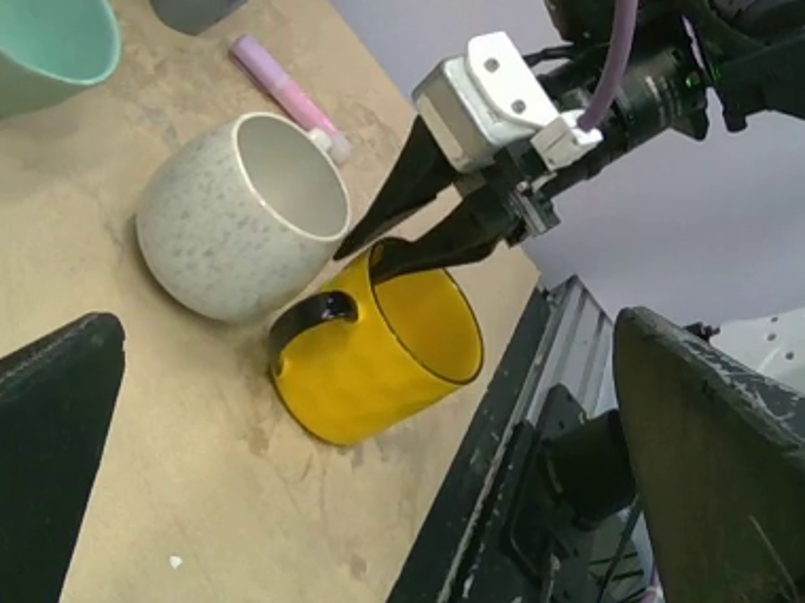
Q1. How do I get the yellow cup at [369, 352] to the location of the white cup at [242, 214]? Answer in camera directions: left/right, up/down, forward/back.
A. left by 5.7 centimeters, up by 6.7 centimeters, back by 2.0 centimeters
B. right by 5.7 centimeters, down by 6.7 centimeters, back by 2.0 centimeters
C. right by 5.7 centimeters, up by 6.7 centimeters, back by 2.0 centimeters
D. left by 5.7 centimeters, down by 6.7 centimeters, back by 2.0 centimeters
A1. A

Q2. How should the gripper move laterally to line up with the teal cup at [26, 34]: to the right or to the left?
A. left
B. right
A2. A

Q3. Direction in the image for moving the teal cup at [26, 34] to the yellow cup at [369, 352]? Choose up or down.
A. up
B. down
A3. B

